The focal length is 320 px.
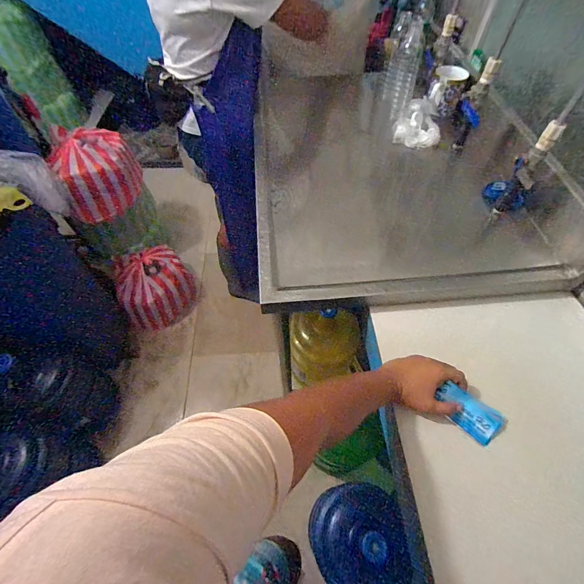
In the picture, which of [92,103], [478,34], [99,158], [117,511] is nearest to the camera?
[117,511]

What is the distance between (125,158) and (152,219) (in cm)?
27.7

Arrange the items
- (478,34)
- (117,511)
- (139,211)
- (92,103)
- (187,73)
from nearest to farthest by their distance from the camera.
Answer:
(117,511), (187,73), (478,34), (139,211), (92,103)

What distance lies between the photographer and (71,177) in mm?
1173

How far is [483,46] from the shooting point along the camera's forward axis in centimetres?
94.4

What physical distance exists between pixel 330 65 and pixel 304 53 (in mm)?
173

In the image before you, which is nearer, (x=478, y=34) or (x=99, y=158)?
(x=478, y=34)

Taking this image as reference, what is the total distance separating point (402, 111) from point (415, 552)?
1.01m

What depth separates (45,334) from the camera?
3.715ft

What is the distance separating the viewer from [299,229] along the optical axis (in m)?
0.71

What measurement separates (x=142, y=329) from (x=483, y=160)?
53.37 inches

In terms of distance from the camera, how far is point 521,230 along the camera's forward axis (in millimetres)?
689

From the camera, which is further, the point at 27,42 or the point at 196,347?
the point at 27,42

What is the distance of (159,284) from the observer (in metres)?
1.41

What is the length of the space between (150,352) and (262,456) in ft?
4.20

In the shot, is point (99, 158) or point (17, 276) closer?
point (17, 276)

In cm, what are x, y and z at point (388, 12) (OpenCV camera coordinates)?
(33.8, -97.8, 113.0)

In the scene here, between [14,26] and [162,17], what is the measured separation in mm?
1456

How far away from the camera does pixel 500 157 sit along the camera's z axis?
0.82 metres

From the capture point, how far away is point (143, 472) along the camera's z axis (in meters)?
0.17

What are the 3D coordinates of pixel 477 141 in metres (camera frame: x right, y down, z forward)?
(0.478, -0.388, 0.832)

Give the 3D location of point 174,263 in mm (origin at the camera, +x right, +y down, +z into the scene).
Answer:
(-543, -130, 1489)

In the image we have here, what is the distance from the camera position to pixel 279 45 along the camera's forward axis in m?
0.86
